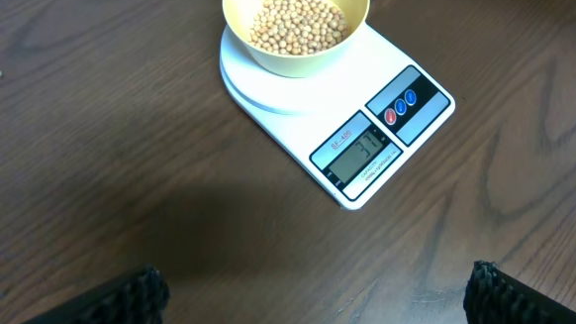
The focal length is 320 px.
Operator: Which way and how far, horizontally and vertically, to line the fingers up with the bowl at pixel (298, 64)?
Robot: Left by 1.6 cm, then up by 3.6 cm.
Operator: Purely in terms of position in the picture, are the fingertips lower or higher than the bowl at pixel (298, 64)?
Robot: Lower.
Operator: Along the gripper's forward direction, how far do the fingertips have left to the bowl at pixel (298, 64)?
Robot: 19.3 cm.
